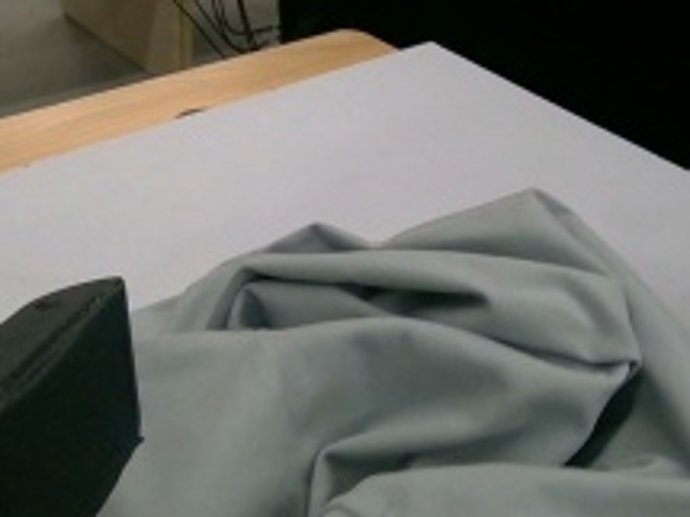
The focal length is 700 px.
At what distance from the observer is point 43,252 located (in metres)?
0.380

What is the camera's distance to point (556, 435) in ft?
0.709

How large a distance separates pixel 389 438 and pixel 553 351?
6.1 cm

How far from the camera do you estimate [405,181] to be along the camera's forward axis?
47.7 cm

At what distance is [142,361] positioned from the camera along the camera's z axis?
0.249 m

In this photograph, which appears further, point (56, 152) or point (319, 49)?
point (319, 49)

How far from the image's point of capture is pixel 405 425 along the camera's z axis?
229 mm

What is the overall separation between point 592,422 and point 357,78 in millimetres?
431

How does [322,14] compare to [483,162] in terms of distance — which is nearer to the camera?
[483,162]

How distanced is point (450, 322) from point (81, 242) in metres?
0.239

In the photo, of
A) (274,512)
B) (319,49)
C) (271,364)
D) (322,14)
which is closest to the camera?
(274,512)

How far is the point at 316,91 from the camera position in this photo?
0.560 metres

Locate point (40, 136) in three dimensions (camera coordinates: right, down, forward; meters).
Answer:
(-0.211, -0.085, 0.493)

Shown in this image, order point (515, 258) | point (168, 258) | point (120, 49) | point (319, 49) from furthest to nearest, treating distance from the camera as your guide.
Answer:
point (120, 49)
point (319, 49)
point (168, 258)
point (515, 258)

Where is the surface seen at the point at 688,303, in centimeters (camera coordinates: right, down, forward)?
(20.7, 2.7, 40.9)

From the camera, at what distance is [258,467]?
22.0cm

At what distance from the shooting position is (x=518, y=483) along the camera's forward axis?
0.198 m

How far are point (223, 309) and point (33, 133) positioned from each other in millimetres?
298

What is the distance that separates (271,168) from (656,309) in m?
0.292

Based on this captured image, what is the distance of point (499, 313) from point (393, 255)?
4.5 cm

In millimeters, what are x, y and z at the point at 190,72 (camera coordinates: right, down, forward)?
(-129, -157, 593)

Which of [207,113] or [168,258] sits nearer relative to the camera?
[168,258]

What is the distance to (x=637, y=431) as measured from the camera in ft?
0.710
